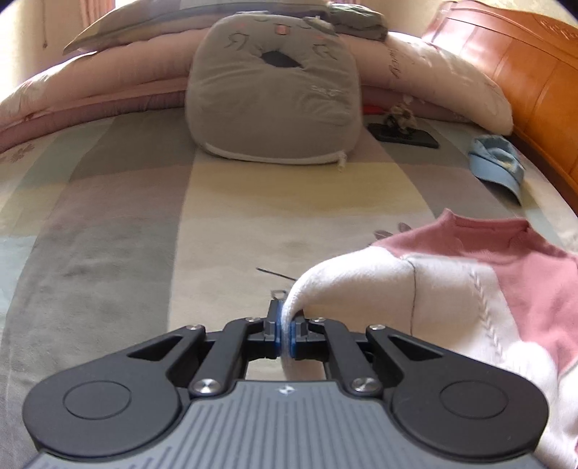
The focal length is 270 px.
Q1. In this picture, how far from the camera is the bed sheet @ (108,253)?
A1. roughly 25.6 cm

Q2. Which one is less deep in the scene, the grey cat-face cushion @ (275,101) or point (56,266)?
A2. point (56,266)

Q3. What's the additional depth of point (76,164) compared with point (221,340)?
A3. roughly 28.9 cm

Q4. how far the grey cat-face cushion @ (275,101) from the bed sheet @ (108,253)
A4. roughly 31.1 cm

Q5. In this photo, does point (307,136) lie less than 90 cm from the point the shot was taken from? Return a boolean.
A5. true

